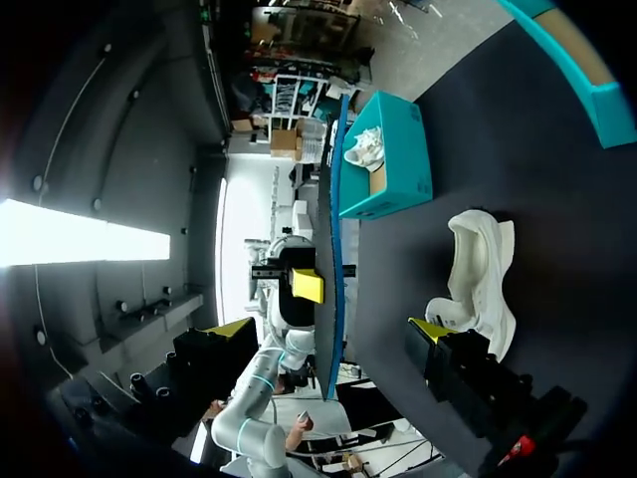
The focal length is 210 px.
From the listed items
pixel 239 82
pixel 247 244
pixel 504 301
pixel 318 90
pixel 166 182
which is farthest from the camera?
pixel 166 182

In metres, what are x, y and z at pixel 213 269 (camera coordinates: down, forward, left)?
(0.560, 4.283, 2.757)

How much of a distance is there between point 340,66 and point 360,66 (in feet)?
1.142

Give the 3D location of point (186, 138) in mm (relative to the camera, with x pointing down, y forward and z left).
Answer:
(-2325, 3315, 3185)

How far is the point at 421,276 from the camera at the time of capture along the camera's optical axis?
0.511 meters

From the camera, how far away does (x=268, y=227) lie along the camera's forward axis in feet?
15.088

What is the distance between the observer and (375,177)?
75.9cm

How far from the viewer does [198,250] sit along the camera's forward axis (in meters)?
4.188

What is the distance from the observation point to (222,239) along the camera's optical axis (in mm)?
4370

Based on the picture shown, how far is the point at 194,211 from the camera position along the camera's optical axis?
4161mm

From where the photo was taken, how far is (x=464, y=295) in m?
0.280

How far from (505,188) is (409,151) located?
0.252 meters

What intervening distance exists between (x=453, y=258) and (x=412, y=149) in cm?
27.8

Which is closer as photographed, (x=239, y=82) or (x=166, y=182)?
(x=239, y=82)

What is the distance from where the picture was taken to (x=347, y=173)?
2.569 ft

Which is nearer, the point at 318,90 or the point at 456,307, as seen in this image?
the point at 456,307

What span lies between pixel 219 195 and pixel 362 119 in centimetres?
472.2

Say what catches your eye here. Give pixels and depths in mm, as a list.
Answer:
- sneaker (483,280): 227 mm
